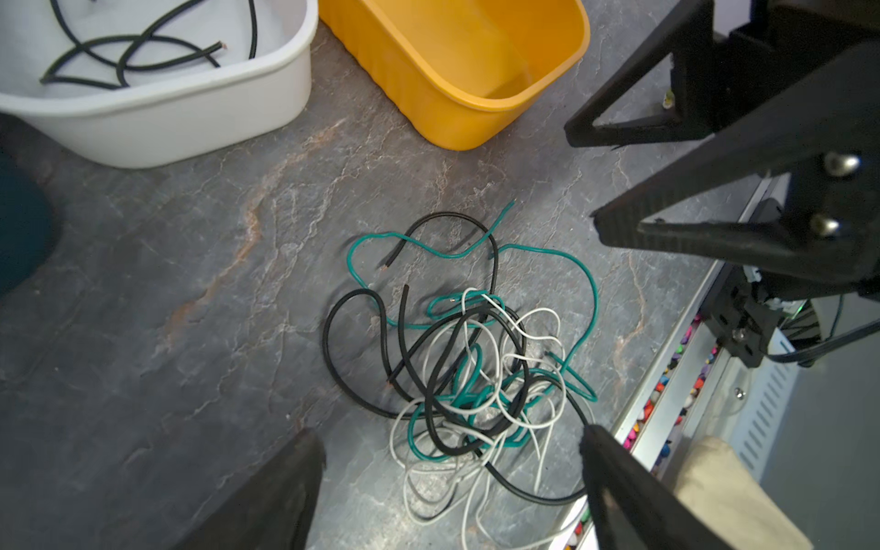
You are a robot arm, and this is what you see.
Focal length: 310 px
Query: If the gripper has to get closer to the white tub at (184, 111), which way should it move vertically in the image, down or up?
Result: up
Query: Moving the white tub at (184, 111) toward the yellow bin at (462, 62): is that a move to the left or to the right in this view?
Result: right
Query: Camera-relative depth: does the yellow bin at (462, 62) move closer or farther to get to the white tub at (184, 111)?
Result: closer
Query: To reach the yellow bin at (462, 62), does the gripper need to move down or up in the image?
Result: up
